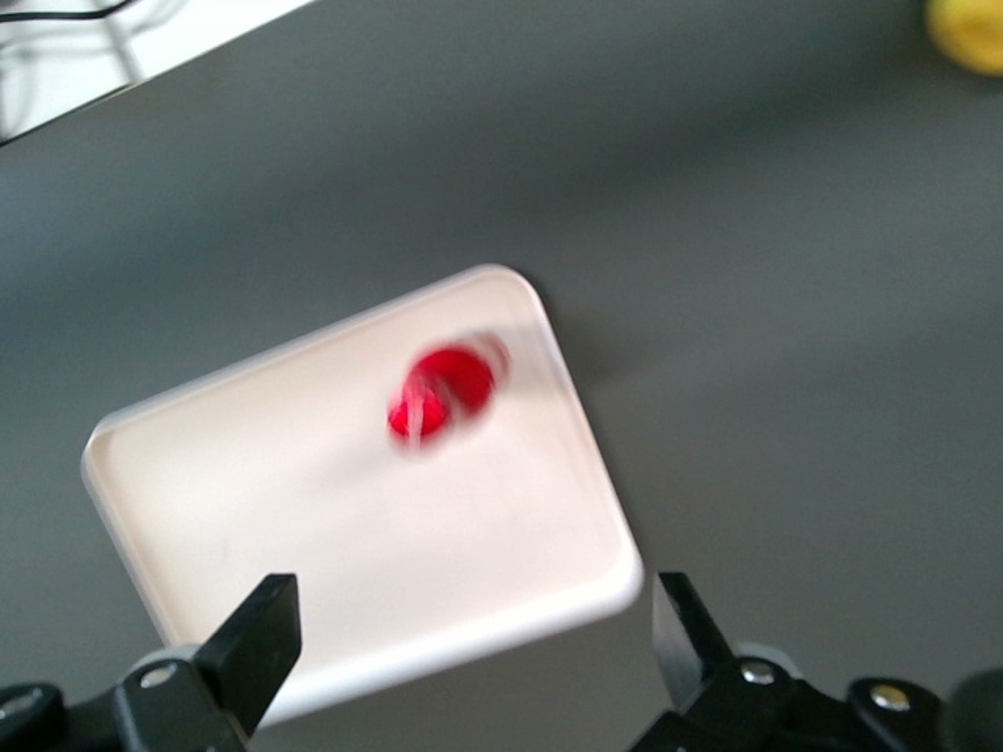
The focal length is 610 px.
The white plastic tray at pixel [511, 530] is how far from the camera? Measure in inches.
18.2 inches
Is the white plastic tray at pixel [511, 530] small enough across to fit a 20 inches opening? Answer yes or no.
yes
